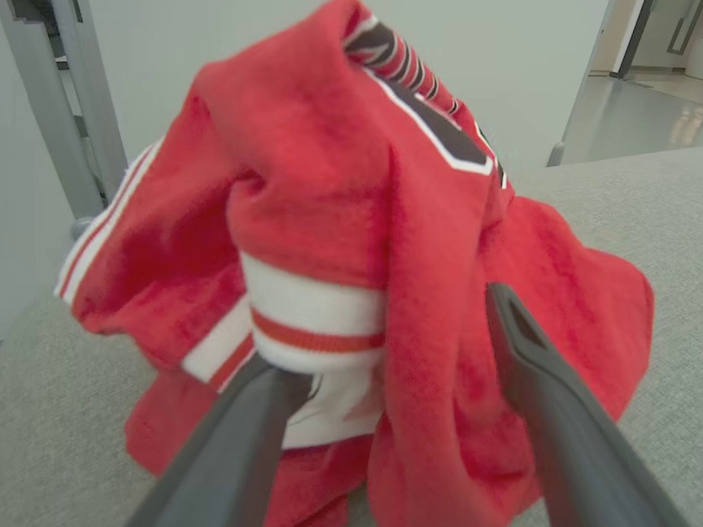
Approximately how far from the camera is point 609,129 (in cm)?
200.3

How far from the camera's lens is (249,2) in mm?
508

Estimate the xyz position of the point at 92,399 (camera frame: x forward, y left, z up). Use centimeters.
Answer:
(21.0, 12.9, -6.8)

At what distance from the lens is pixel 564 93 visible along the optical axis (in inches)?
34.28

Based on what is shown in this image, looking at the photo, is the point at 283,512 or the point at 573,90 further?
the point at 573,90

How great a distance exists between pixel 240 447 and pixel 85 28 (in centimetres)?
55.4

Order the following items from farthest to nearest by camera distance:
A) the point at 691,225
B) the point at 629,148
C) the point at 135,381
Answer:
the point at 629,148 → the point at 691,225 → the point at 135,381

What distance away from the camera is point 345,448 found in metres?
0.131

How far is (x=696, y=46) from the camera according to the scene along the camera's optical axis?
321.8 cm

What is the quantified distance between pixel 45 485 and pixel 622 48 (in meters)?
4.039

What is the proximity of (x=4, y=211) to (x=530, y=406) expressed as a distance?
63.6cm

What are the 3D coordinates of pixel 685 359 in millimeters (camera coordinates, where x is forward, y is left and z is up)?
(213, -197, -57)

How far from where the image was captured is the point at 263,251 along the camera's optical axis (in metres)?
0.082

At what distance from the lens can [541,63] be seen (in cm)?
78.9

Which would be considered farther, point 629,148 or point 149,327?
point 629,148

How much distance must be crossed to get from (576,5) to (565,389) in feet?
3.166

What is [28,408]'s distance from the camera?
21.9 cm

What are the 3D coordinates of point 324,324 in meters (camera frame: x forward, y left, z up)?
(0.084, 0.005, -0.013)

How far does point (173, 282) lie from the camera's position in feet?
0.376

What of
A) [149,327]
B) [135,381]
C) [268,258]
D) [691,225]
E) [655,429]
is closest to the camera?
[268,258]

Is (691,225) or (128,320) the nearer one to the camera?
(128,320)

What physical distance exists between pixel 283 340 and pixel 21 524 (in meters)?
0.180

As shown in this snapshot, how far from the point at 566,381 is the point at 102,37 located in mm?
577
